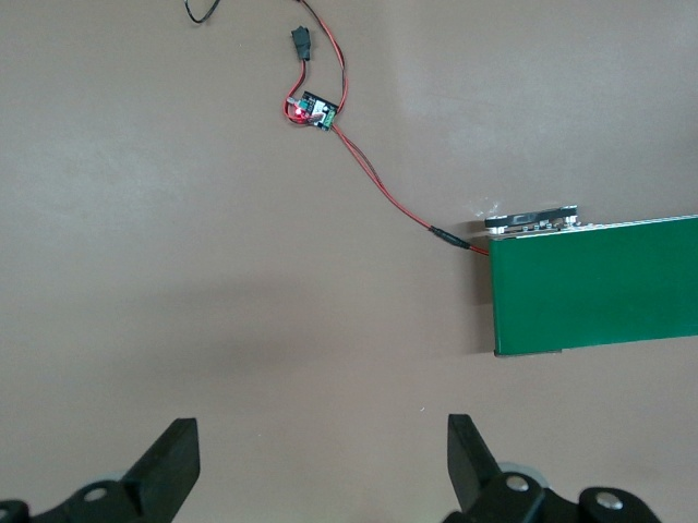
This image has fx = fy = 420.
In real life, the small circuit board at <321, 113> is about 2.0 inches long.
